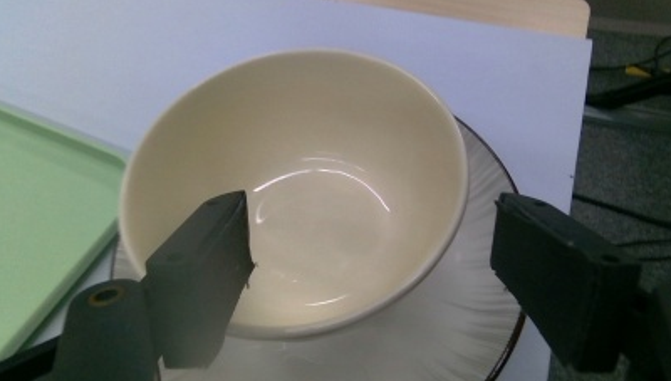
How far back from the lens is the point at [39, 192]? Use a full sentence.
Looking through the camera, the point at [39, 192] is about 0.217 m away.
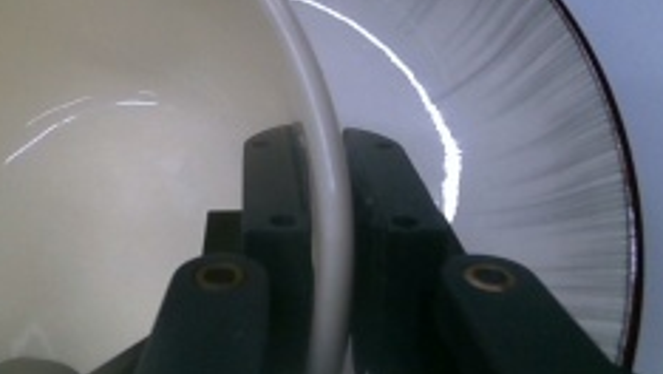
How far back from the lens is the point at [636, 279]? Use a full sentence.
Looking through the camera, the point at [636, 279] is about 0.115 m away.
